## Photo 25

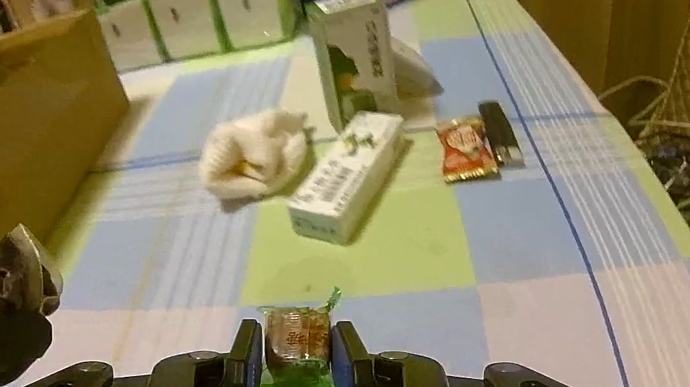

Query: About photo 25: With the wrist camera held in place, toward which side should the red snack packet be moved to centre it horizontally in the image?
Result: left
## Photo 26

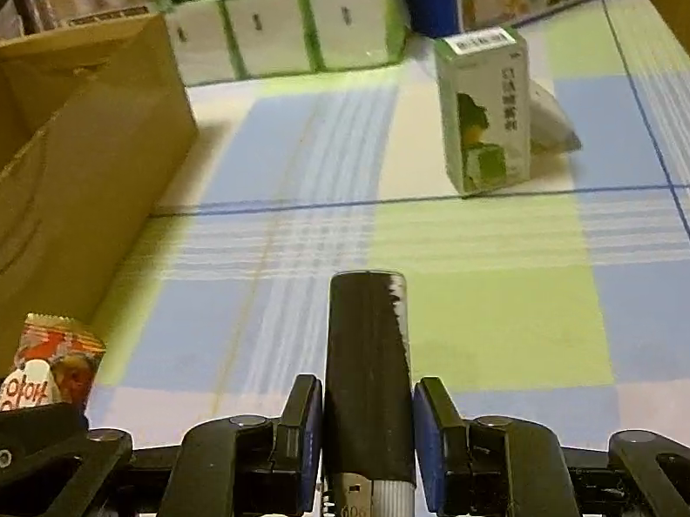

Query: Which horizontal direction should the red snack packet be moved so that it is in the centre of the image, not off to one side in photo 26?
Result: right
